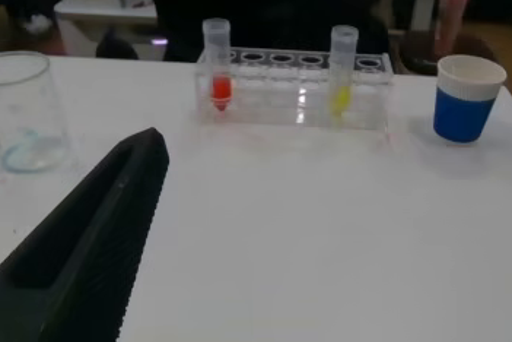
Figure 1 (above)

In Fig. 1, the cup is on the right.
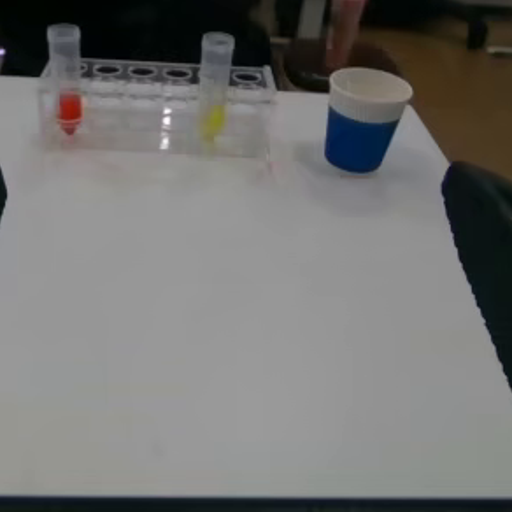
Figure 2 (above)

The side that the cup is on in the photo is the right.
